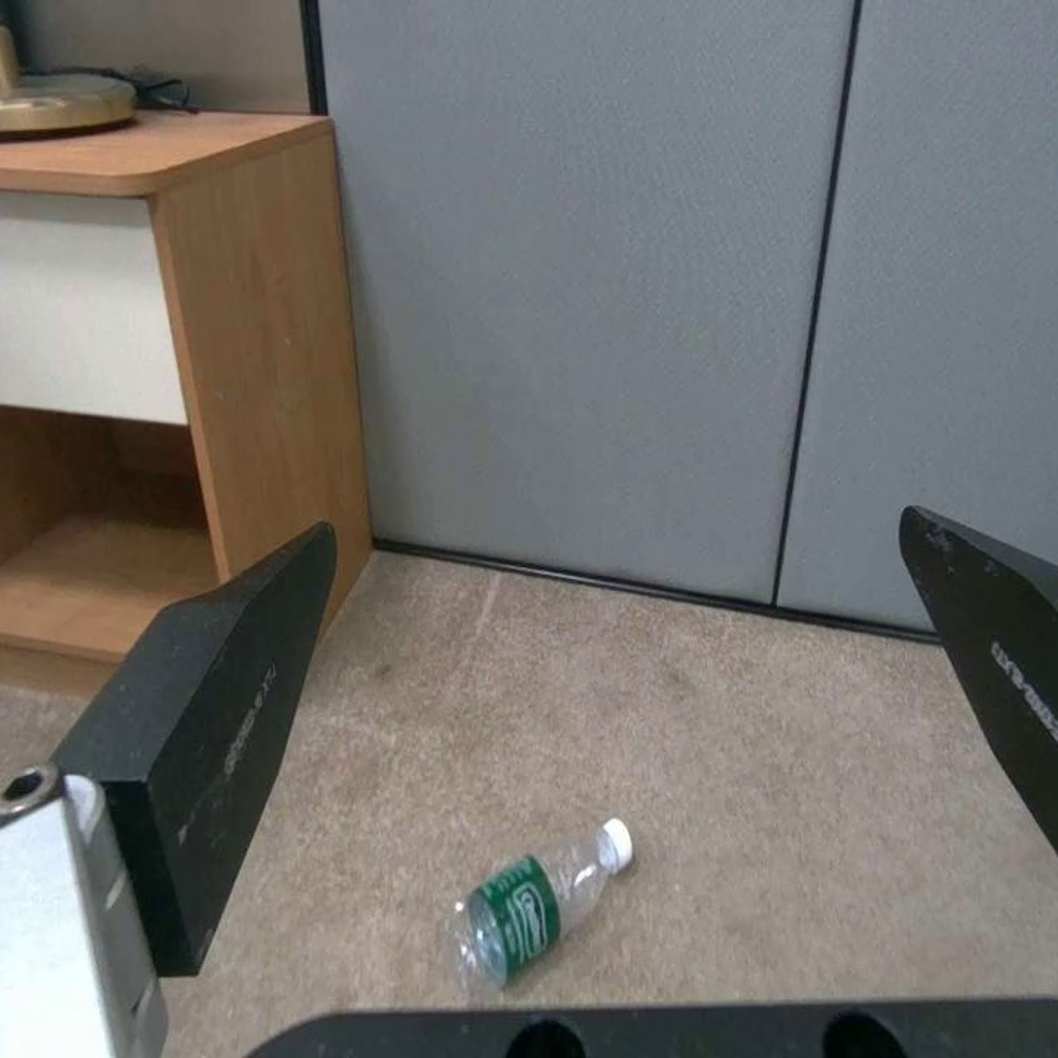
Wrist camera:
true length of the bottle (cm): 17.5
